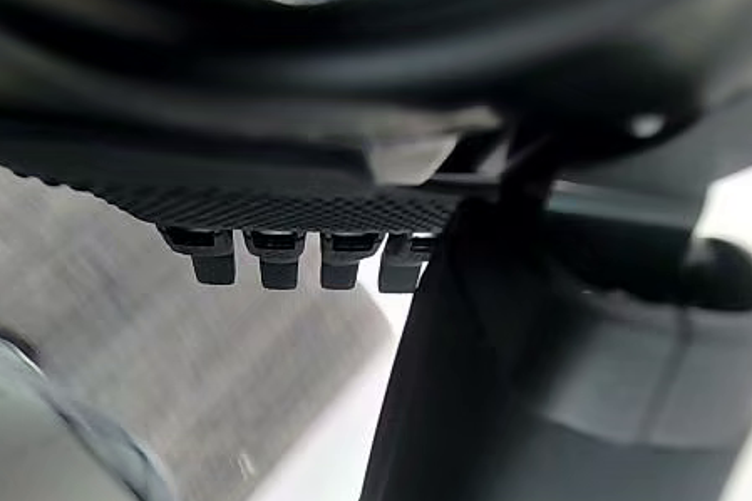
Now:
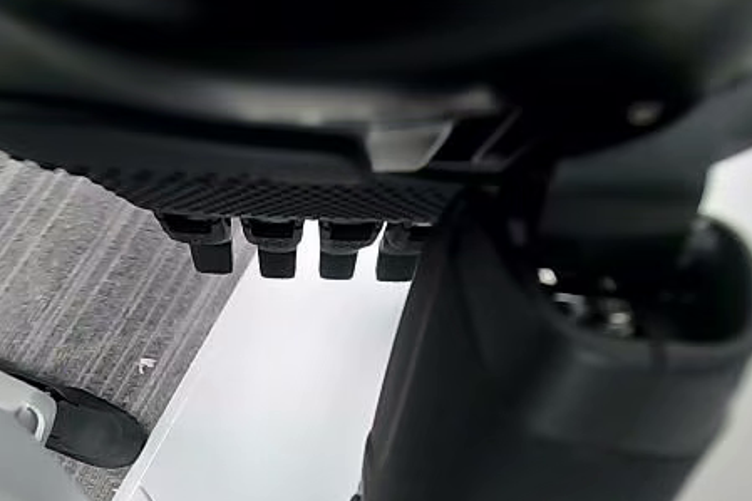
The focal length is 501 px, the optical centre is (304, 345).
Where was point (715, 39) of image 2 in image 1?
on the gripper
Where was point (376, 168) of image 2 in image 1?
on the gripper
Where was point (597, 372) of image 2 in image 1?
on the gripper
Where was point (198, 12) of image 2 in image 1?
on the gripper
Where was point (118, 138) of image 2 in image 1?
on the gripper
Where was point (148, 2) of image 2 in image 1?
on the gripper
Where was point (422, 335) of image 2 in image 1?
on the gripper
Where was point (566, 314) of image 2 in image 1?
on the gripper
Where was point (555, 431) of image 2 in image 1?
on the gripper
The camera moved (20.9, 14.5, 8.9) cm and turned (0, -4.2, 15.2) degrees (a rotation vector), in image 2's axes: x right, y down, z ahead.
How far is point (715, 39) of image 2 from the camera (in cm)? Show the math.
In image 1: it moves with the camera, so can't triangulate
Depth by eye: about 4.0 cm
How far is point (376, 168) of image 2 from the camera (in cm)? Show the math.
In image 1: it moves with the camera, so can't triangulate
Depth by eye: about 5.4 cm
